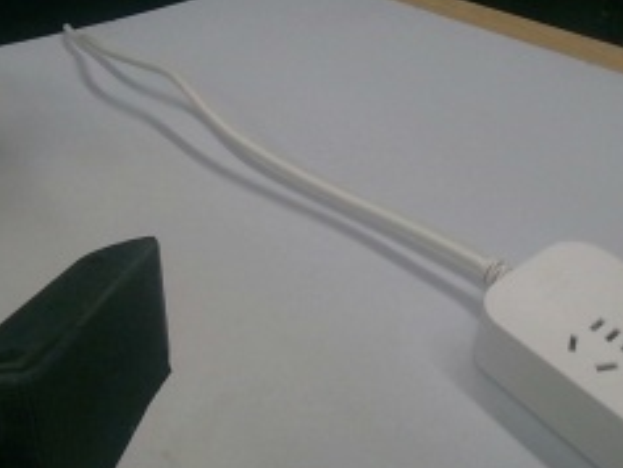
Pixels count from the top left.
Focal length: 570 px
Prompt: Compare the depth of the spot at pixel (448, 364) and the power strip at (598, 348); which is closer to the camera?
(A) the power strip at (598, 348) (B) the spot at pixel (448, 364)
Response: A

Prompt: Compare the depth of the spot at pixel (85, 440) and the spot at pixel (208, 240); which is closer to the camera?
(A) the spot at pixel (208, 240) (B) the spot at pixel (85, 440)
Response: B

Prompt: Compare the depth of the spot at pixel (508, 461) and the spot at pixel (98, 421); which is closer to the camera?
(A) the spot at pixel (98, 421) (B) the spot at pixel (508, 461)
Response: A

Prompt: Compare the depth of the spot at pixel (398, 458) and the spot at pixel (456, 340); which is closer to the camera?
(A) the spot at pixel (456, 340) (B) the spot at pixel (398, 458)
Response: B

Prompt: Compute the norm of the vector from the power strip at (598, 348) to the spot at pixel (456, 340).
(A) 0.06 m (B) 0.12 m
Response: A

